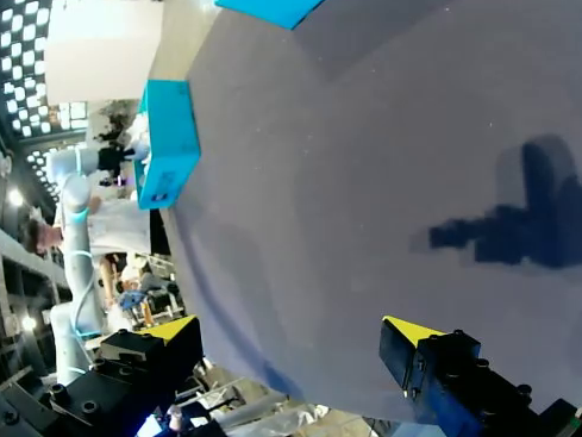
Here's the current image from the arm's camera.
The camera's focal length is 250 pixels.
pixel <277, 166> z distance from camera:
40cm
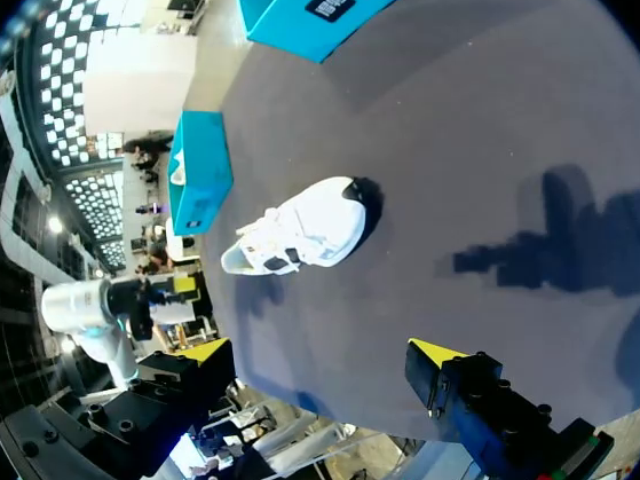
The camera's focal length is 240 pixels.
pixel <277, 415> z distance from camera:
270cm
